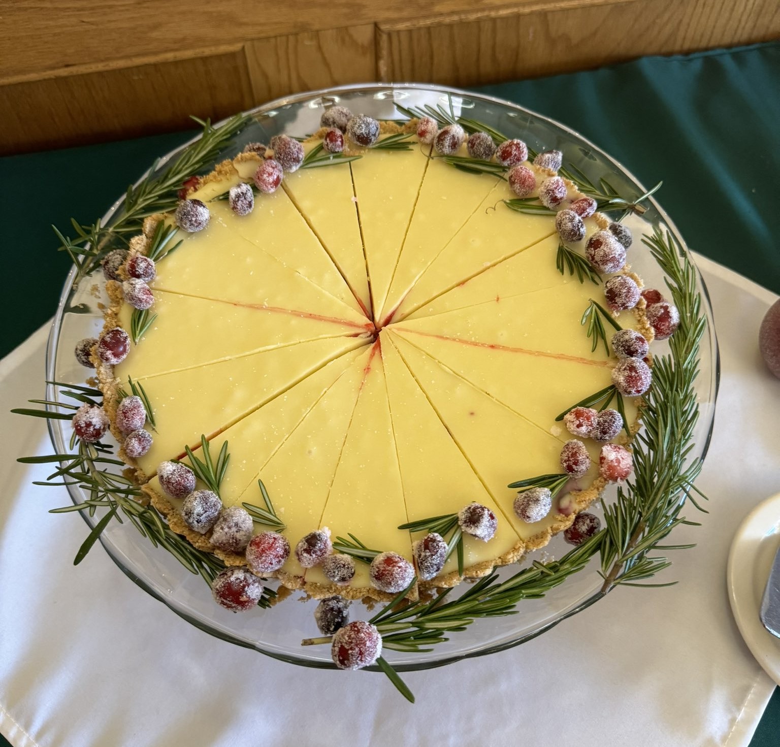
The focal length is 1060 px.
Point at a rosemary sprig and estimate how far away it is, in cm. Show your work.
Location: (597, 324)
Endpoints: (592, 298), (608, 355)
Size in pixels = sqrt((608 - 592)^2 + (355 - 298)^2) = 59 px
Physical size: about 2.6 cm
Depth = focal length * physical size / size in pixels = 1060 * 2.6 / 59 = 46.7 cm
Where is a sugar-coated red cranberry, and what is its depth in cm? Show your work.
Location: (237, 589)
Endpoints: (212, 585), (262, 592)
Size in pixels = sqrt((262 - 212)^2 + (592 - 585)^2) = 50 px
Physical size: about 2.1 cm
Depth = focal length * physical size / size in pixels = 1060 * 2.1 / 50 = 44.5 cm
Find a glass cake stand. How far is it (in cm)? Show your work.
Location: (290, 612)
Endpoints: (206, 630), (566, 130)
Size in pixels = sqrt((566 - 206)^2 + (630 - 130)^2) = 616 px
Physical size: about 27.7 cm
Depth = focal length * physical size / size in pixels = 1060 * 27.7 / 616 = 47.7 cm
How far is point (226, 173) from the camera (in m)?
0.512
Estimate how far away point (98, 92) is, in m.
0.582
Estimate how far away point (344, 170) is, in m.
0.513
